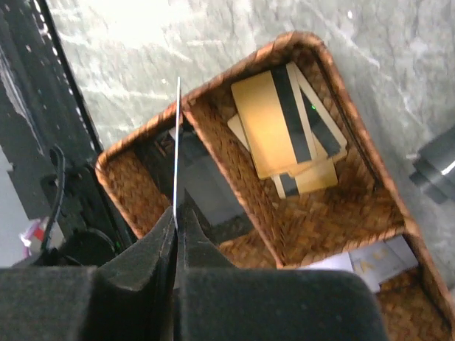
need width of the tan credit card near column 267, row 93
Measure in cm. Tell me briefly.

Probably around 5.4 centimeters.

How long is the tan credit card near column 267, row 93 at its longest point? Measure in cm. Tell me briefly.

Estimated 9.5 centimeters.

